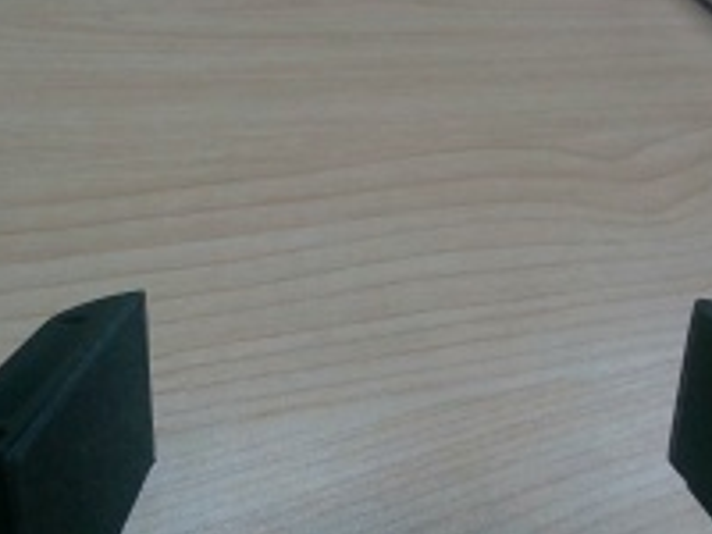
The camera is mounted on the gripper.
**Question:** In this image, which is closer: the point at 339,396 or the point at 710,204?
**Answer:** point at 339,396

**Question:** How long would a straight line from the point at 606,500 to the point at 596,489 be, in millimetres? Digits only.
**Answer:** 3

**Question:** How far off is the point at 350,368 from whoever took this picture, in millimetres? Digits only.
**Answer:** 164

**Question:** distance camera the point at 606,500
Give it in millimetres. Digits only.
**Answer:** 146

